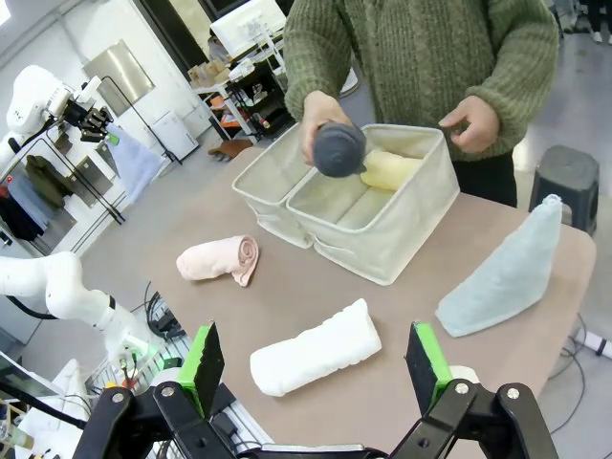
1. Is the point at 50,14 less than 6.3 metres out from the lens?
A: No B: Yes
B
2. Is the point at 338,268 less than 1.1 metres out from the lens?
A: No B: Yes
B
3. Is the point at 556,254 less than 0.8 metres out from the lens?
A: No B: Yes
B
